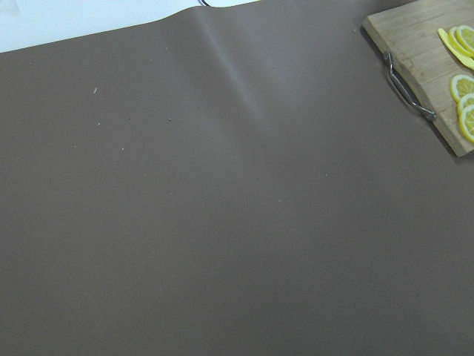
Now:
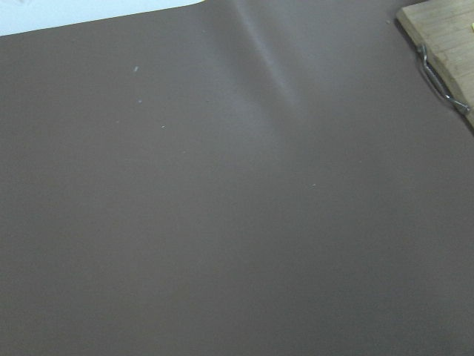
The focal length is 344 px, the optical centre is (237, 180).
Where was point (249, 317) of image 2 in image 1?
out of view
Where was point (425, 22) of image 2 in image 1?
[390, 29]
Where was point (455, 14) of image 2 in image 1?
[420, 19]
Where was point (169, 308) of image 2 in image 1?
out of view
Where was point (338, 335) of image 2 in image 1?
out of view
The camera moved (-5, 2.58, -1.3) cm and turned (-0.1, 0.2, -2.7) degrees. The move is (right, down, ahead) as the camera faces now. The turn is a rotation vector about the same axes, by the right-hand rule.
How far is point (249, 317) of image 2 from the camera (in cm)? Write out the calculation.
Match in image 1: out of view, so can't triangulate
Estimated depth ≈ 32.8 cm
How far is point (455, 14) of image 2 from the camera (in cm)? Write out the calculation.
Match in image 1: (420, 19)
Lens distortion: small
Corrected for the turn = (420, 19) rotated by (0.1, -0.2, 2.7) degrees = (426, 27)
Parallax in x = 426 - 455 = -29 px
Pixels from centre = 426 - 237 = 189 px
Depth = (focal length * move right - pixels from centre * move ahead) / parallax = (344 * (-5) - 189 * (-1.3)) / (-29) = (-1720 - (-245.7)) / (-29) = -1474.3 / (-29) = 50.8 cm
